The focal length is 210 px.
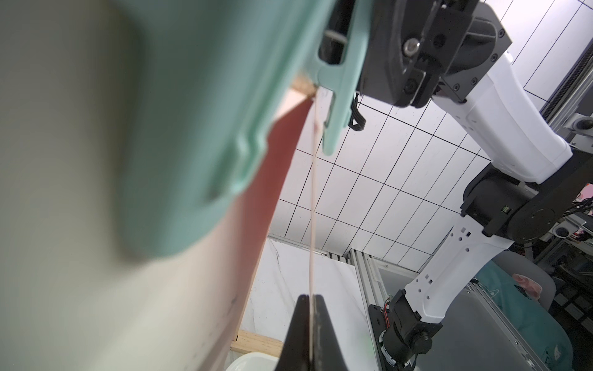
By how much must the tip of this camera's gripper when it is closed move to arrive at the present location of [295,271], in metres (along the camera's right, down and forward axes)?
(-0.028, 0.160, 0.453)

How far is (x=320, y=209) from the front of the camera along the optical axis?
0.648 meters

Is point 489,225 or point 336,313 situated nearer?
point 489,225

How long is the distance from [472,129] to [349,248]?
525 millimetres

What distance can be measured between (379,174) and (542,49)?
1.441ft

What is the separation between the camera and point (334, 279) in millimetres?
576

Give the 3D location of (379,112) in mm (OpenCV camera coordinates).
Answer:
(186, -175, 528)

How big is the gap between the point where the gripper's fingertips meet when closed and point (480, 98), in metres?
0.257

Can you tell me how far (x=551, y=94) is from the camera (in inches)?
20.19

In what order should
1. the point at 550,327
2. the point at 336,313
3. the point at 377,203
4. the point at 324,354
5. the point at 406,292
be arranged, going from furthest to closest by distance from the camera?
the point at 550,327 → the point at 377,203 → the point at 336,313 → the point at 406,292 → the point at 324,354

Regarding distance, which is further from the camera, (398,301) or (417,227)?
(417,227)

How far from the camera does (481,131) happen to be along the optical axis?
0.818ft

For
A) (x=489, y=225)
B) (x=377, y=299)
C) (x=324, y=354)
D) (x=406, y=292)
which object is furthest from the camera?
(x=377, y=299)

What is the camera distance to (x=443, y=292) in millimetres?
373

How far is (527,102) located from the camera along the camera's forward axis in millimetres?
230

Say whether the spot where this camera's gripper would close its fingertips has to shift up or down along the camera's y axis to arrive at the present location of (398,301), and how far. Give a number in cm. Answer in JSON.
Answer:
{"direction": "down", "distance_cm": 17.4}

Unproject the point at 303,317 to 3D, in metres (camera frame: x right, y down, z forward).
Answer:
(-0.001, 0.046, 0.077)

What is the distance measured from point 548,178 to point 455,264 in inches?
6.66

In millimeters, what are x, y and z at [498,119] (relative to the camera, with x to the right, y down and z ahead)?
(215, -70, 234)

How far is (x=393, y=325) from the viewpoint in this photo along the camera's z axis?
17.31 inches

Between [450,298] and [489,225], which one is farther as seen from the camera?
[450,298]

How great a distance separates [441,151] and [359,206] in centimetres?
26.2

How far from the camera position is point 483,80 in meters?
0.208

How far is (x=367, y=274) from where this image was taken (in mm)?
640

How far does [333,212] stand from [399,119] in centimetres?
30.5

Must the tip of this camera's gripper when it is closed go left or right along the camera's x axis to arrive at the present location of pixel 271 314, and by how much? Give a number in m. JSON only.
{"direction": "left", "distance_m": 0.073}

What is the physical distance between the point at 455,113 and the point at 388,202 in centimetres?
41.2
